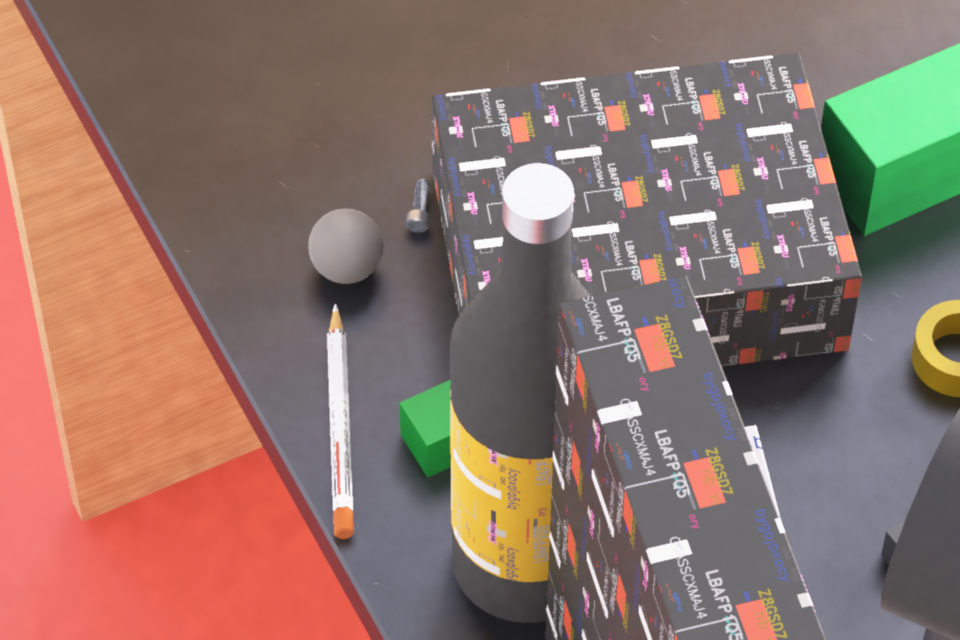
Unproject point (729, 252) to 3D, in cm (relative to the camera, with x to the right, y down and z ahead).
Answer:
(12.8, -3.5, 157.7)

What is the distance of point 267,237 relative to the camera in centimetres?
166.5

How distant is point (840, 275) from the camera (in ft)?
5.146

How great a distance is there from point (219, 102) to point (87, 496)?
0.655 m

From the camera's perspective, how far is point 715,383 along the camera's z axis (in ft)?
4.152

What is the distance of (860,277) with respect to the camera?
1.569m

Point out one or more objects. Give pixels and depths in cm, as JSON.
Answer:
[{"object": "bolt", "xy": [419, 209], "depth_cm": 166.4}, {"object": "pencil", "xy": [340, 429], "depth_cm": 158.3}]

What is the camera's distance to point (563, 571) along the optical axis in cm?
142.6

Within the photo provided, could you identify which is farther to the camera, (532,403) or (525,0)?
(525,0)

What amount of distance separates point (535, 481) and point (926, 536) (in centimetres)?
42.0

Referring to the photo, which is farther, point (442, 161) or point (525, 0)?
point (525, 0)

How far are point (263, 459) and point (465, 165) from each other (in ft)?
2.598

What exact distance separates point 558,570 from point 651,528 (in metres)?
0.219

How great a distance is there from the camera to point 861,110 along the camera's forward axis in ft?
5.378

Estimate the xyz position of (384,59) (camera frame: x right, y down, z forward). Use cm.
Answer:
(-5.4, -14.7, 173.8)

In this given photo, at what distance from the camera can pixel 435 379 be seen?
5.289 ft

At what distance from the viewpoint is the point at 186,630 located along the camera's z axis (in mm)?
2275

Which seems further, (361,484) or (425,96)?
(425,96)
